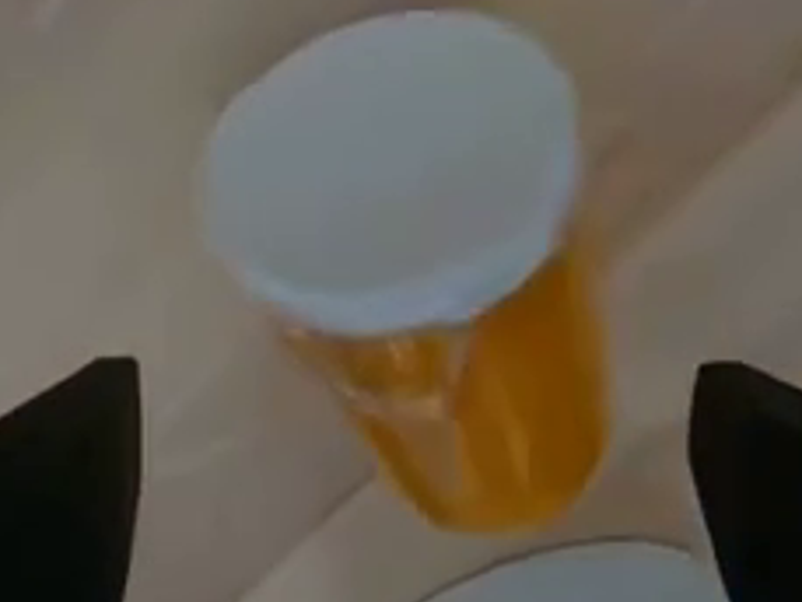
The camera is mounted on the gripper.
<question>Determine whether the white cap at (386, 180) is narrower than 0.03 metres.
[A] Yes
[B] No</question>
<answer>[B]</answer>
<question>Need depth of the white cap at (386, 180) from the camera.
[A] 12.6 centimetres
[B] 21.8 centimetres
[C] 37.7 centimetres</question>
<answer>[A]</answer>
